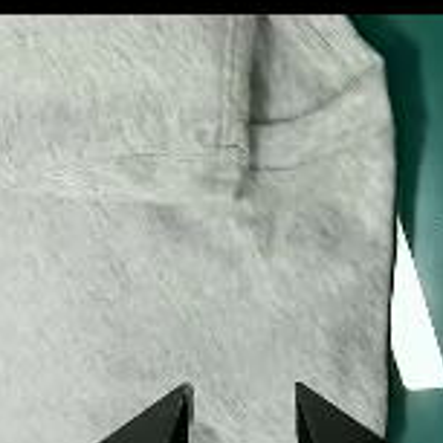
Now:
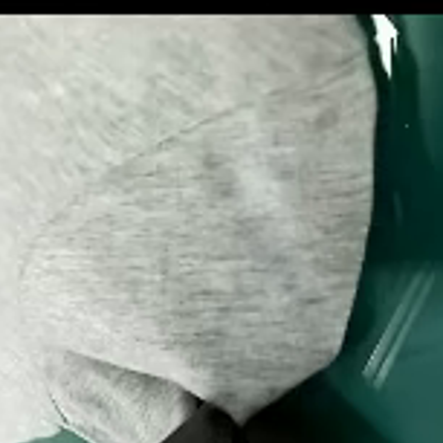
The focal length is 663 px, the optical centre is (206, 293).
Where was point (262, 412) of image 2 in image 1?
on the gripper
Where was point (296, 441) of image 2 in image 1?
on the gripper
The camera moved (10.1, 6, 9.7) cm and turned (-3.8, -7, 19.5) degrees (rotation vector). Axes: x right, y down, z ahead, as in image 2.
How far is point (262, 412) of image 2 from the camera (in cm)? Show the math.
Match in image 1: it moves with the camera, so can't triangulate
Estimated depth ≈ 14.8 cm
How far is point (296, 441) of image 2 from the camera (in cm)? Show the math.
Match in image 1: it moves with the camera, so can't triangulate
Estimated depth ≈ 12.9 cm
